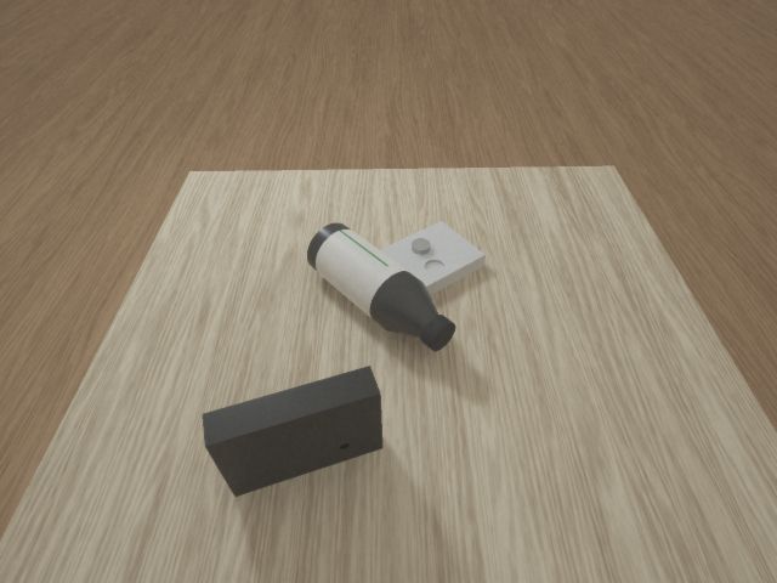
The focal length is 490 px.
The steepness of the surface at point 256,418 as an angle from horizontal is 0 degrees.
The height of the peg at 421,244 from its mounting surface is 0.6 cm.
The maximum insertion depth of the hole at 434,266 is 0.4 cm.
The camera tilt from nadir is 44 degrees.
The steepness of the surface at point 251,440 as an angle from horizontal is 90 degrees.
